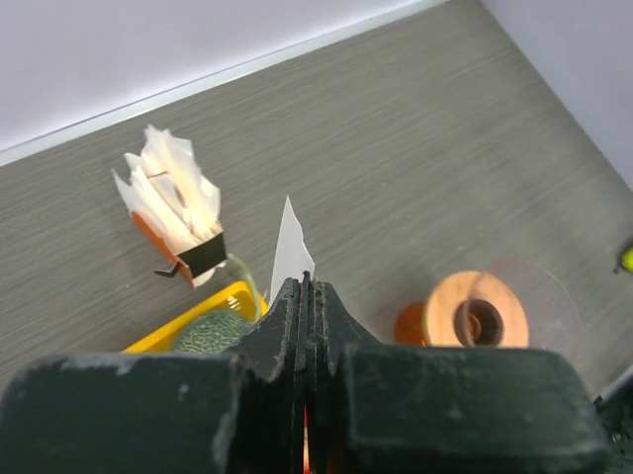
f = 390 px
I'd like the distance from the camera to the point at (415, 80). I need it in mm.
Approx. 692mm

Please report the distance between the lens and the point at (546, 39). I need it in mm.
Approx. 733mm

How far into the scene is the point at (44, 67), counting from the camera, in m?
Approx. 0.462m

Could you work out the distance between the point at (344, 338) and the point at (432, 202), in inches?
Approx. 22.3in

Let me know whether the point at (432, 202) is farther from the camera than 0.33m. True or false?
True

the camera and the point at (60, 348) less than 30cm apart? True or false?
False

